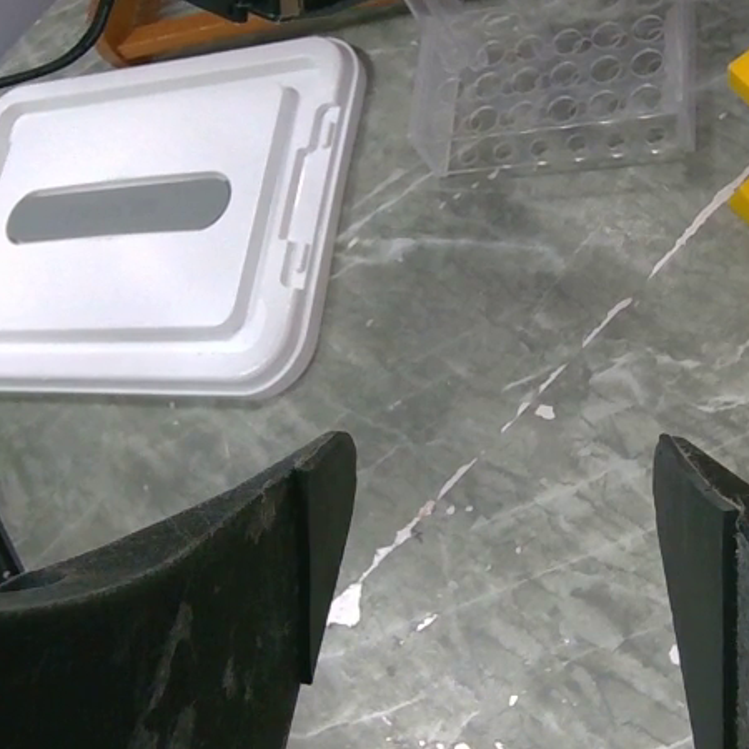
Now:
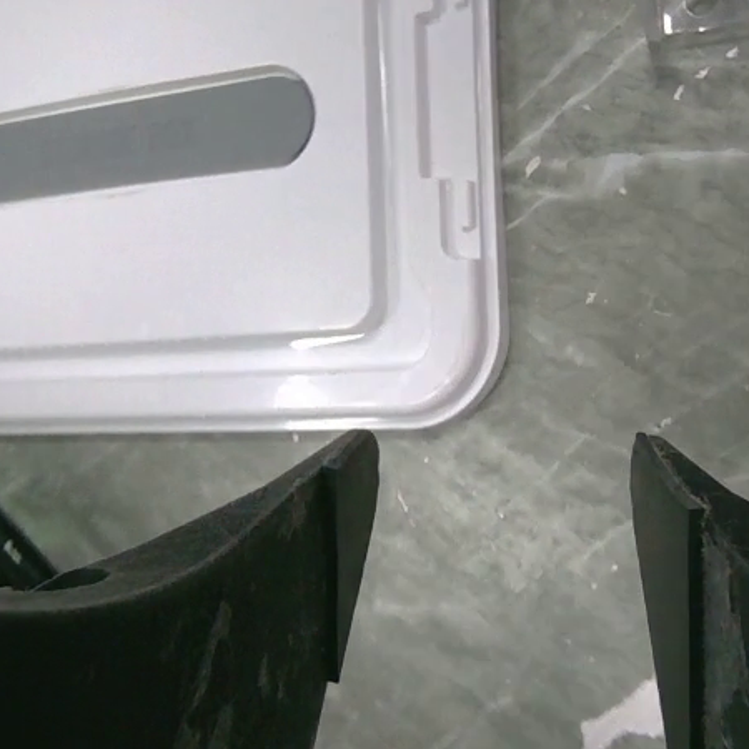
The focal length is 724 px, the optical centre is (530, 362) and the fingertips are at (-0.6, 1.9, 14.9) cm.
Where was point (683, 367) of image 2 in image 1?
[414, 368]
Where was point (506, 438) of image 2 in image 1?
[300, 410]
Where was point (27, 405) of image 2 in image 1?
[5, 371]
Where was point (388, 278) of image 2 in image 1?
[248, 300]
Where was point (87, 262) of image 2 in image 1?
[72, 279]
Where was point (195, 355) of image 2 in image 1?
[120, 341]
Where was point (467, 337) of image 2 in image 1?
[283, 336]
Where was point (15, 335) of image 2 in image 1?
[13, 323]
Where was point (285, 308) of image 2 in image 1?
[181, 312]
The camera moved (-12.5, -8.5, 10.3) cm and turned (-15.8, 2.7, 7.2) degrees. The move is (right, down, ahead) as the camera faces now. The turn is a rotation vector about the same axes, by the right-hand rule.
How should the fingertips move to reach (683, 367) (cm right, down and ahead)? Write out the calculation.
Match in image 1: (414, 368)
Lens distortion: small
Corrected for the turn = (414, 368) rotated by (15.8, -2.7, -7.2) degrees = (363, 181)
Parallax in x = 363 - 683 = -320 px
Pixels from centre = 363 - 530 = -167 px
Depth = (focal length * move right - pixels from centre * move ahead) / parallax = (724 * (-12.5) - (-167) * 10.3) / (-320) = (-9050 - (-1720.1)) / (-320) = -7329.9 / (-320) = 22.9 cm
Right of the camera = (x - centre x) * depth / focal length = (683 - 530) * 22.9 / 724 = 4.8 cm
Down from the camera = (y - centre y) * depth / focal length = (367 - 362) * 22.9 / 724 = 0.2 cm
Offset = (right, down, depth) - fingertips = (4.8, 0.2, 22.9) - (-0.6, 1.9, 14.9) = (5.4, -1.7, 8.0) cm
If I closed now, would that point be between the fingertips? no
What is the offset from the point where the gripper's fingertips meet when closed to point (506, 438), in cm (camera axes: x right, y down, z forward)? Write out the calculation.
Match in image 1: (300, 410)
Lens distortion: small
Corrected for the turn = (300, 410) rotated by (15.8, -2.7, -7.2) degrees = (253, 240)
Parallax in x = 253 - 506 = -253 px
Pixels from centre = 253 - 530 = -277 px
Depth = (focal length * move right - pixels from centre * move ahead) / parallax = (724 * (-12.5) - (-277) * 10.3) / (-253) = (-9050 - (-2853.1)) / (-253) = -6196.9 / (-253) = 24.5 cm
Right of the camera = (x - centre x) * depth / focal length = (506 - 530) * 24.5 / 724 = -0.8 cm
Down from the camera = (y - centre y) * depth / focal length = (438 - 362) * 24.5 / 724 = 2.6 cm
Offset = (right, down, depth) - fingertips = (-0.8, 2.6, 24.5) - (-0.6, 1.9, 14.9) = (-0.2, 0.7, 9.6) cm
If I closed now, would that point be between the fingertips? no
